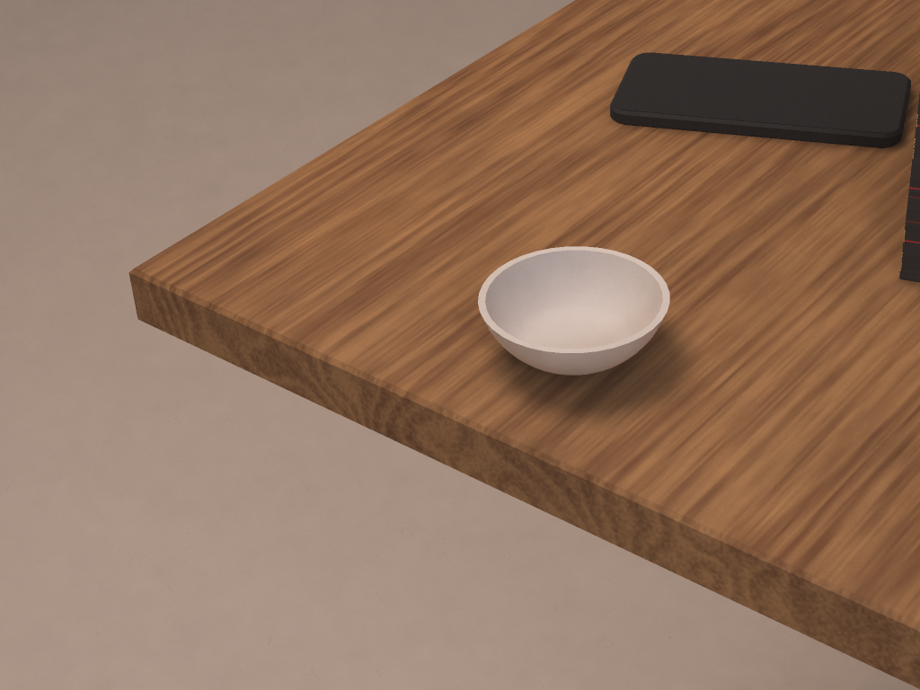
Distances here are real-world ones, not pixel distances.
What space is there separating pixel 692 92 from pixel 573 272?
0.190 metres

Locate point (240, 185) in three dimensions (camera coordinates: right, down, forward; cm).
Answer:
(-29.8, -21.7, 237.4)

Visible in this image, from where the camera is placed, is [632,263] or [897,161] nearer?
[632,263]

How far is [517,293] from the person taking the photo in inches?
29.09

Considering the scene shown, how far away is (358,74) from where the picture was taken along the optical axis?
263.0 cm

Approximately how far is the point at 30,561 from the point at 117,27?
1.278 metres

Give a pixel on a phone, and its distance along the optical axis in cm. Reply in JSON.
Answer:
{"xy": [764, 100], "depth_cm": 88.2}

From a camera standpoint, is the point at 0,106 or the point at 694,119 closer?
the point at 694,119

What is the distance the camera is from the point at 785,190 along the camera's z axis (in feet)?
2.705

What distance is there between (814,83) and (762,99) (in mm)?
32

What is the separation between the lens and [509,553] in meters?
1.742

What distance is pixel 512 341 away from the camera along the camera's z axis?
2.268 feet

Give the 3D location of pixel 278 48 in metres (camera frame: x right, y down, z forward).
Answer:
(-0.283, -0.460, 2.716)

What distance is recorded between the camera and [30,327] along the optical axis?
2119mm

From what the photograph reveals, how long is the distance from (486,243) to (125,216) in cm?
159.3

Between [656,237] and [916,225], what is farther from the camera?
[656,237]

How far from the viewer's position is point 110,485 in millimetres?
1864

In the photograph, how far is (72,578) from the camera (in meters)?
1.748
